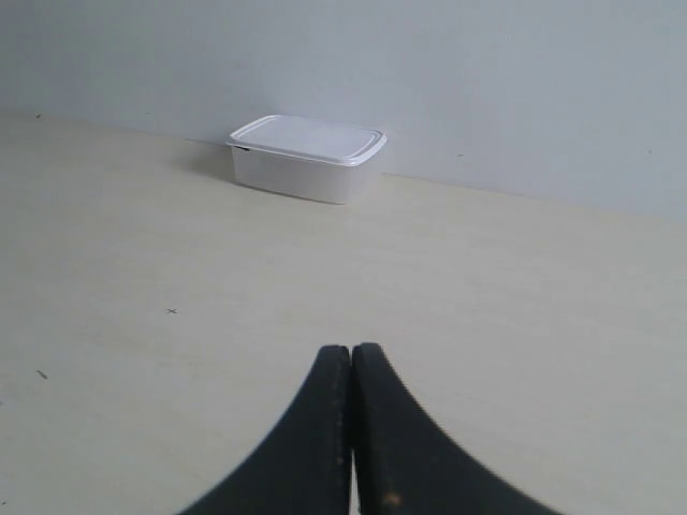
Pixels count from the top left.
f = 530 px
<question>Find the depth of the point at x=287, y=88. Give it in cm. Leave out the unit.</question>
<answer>73.5</answer>
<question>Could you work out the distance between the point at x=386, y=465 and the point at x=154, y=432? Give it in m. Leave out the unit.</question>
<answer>0.322</answer>
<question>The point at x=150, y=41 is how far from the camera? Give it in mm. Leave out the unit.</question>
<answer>771</answer>
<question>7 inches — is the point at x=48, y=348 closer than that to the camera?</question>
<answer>Nope.</answer>
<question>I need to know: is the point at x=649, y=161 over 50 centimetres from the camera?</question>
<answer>Yep.</answer>
